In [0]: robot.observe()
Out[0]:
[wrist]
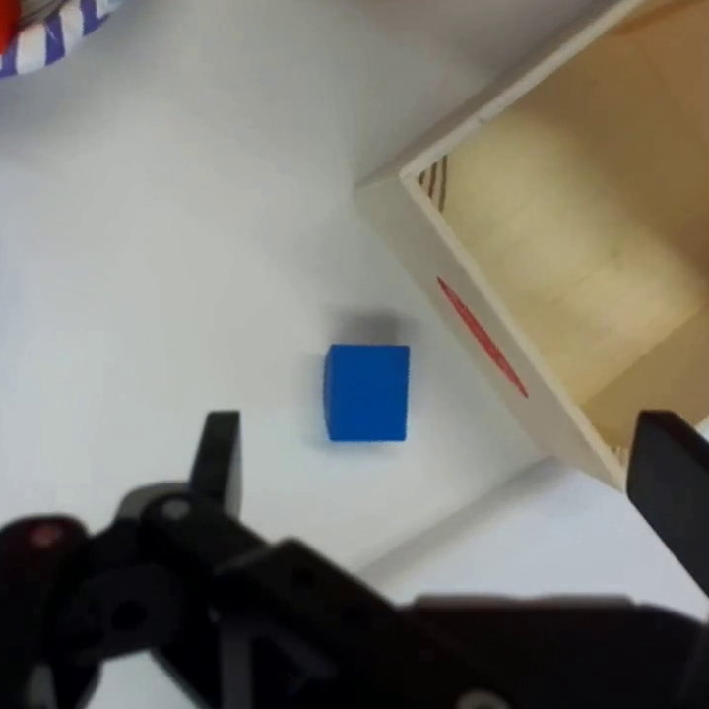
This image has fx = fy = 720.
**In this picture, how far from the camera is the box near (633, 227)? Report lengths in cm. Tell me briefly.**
Depth: 29.1 centimeters.

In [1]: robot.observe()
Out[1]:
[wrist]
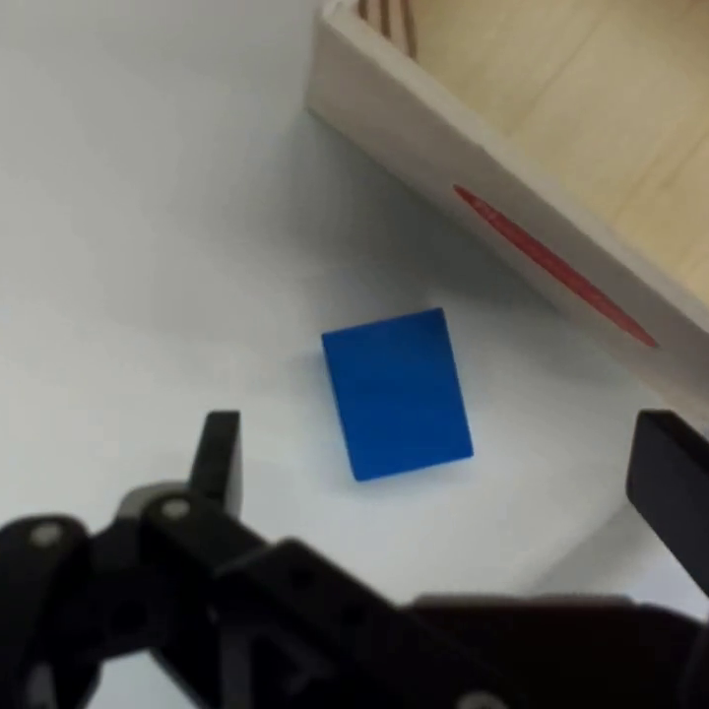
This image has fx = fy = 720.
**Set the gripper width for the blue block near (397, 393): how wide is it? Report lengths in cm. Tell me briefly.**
About 3.0 centimeters, judging by the image.

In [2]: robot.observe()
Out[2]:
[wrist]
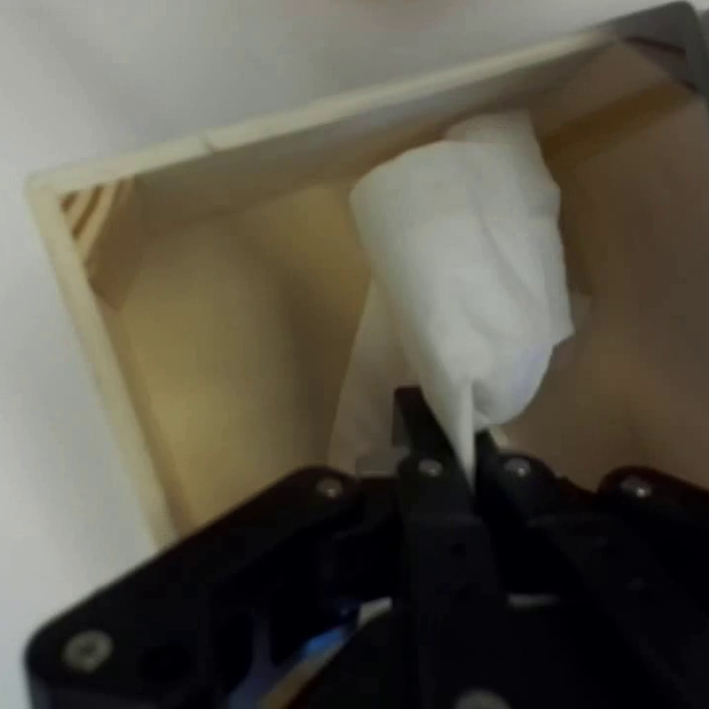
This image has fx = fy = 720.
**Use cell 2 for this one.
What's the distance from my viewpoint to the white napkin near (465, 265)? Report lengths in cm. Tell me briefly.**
Roughly 14.1 centimeters.

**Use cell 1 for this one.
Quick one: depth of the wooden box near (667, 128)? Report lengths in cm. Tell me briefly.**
Looks like 18.0 centimeters.

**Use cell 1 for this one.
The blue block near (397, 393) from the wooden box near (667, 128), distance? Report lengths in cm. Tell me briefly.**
My estimate is 9.5 centimeters.

